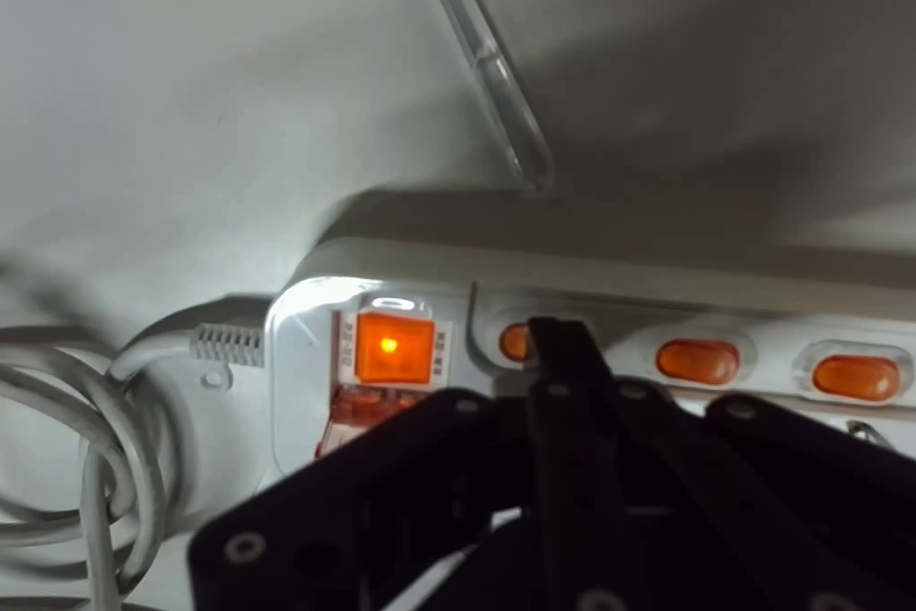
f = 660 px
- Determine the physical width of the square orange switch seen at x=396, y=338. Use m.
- Something like 0.021 meters.
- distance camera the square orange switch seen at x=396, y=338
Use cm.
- 18.0 centimeters.
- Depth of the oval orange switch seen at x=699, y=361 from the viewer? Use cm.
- Looks like 17.6 centimeters.
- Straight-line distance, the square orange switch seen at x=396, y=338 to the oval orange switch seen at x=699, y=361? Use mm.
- Estimated: 82 millimeters.
